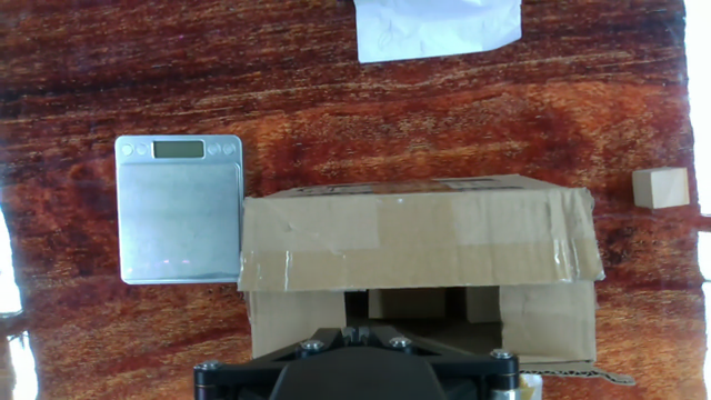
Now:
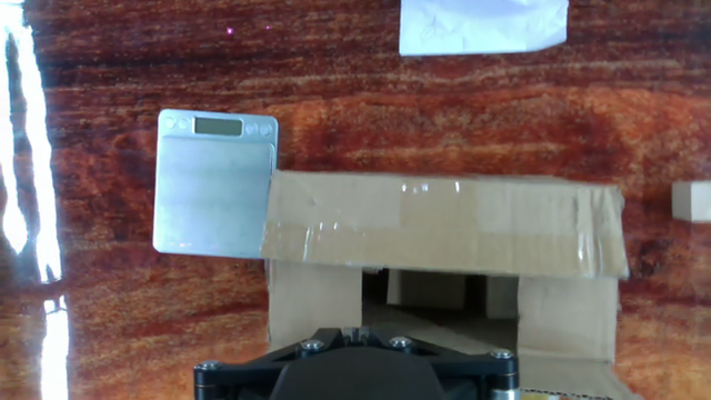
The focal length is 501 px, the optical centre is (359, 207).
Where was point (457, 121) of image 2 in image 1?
[421, 126]
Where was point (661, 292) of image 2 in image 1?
[629, 279]
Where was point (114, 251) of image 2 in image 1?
[81, 287]
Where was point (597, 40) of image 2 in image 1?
[550, 36]
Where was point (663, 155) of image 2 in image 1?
[622, 144]
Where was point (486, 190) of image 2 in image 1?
[460, 202]
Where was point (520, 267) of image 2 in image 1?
[500, 277]
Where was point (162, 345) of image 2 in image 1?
[140, 379]
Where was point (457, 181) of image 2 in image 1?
[431, 194]
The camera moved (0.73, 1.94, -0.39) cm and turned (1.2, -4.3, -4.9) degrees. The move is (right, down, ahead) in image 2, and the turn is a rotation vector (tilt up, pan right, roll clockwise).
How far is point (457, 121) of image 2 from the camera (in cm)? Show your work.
Same point in image 1: (421, 126)
Lens distortion: small
With the camera's turn undone = (421, 126) rotated by (-1.2, 4.3, 4.9) degrees = (466, 143)
Disparity in y = 143 - 121 = 22 px
Pixels from centre = 143 - 207 = -64 px
Depth = (focal length · move down - pixels from centre · move ahead) / disparity = (501 · 1.94 - (-64) · (-0.39)) / 22 = (971.94 - 24.96) / 22 = 946.98 / 22 = 43.0 cm
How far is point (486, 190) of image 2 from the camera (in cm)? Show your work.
Same point in image 1: (460, 202)
Lens distortion: small
With the camera's turn undone = (460, 202) rotated by (-1.2, 4.3, 4.9) degrees = (499, 223)
Disparity in y = 223 - 190 = 33 px
Pixels from centre = 223 - 207 = 16 px
Depth = (focal length · move down - pixels from centre · move ahead) / disparity = (501 · 1.94 - 16 · (-0.39)) / 33 = (971.94 - (-6.24)) / 33 = 978.18 / 33 = 29.6 cm
